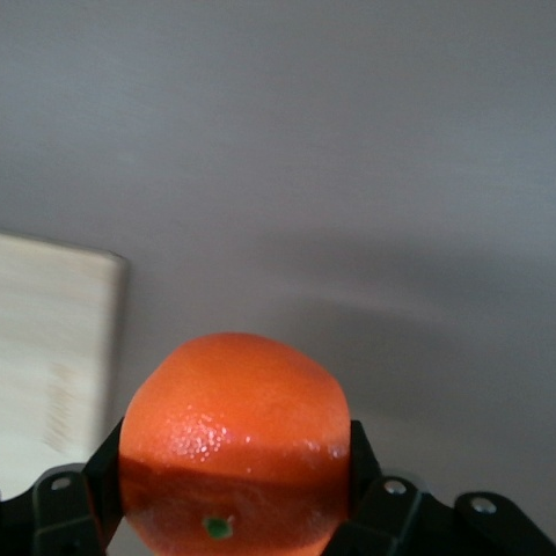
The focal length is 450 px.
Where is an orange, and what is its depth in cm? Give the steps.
Pixel: (235, 443)
Edges: (119, 444), (349, 444)
Apparent size = 349 - 119 = 230 px
Actual size ≈ 6.7 cm
Distance from the camera = focal length · actual size / apparent size = 450 · 6.7 / 230 = 13.1 cm
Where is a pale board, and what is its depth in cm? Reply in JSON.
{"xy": [6, 317], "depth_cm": 30.9}
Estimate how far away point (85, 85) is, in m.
0.288
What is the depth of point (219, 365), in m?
0.131
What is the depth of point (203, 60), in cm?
28.6
